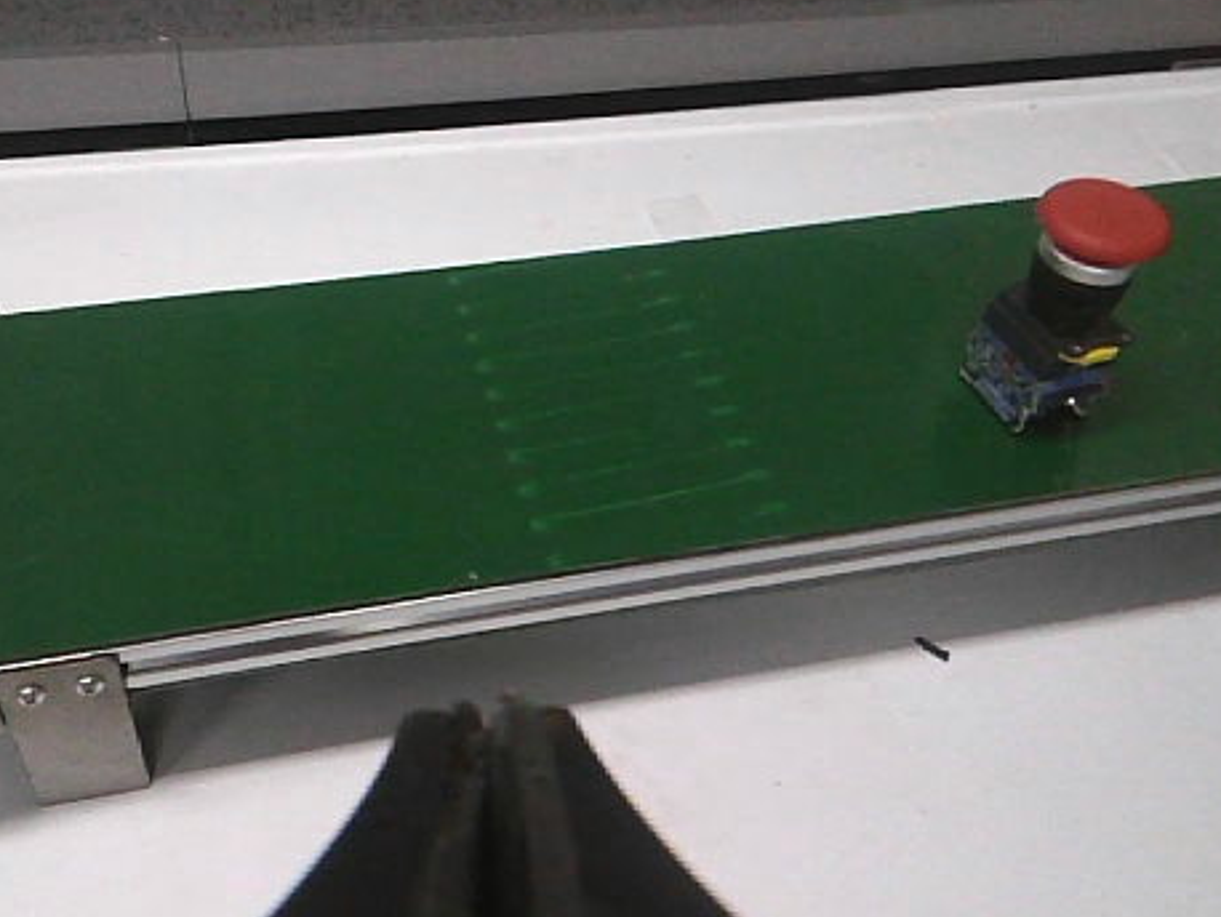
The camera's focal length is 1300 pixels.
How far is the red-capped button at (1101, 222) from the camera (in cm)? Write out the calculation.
Real size ≈ 3.7 cm
Endpoints: (1041, 222), (1169, 222)
Size in pixels = 1169 - 1041 = 128 px
Depth = focal length · real size / size in pixels = 1300 · 3.7 / 128 = 37.6 cm
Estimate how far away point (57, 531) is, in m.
0.385
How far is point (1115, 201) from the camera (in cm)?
40.0
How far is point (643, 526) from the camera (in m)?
0.395
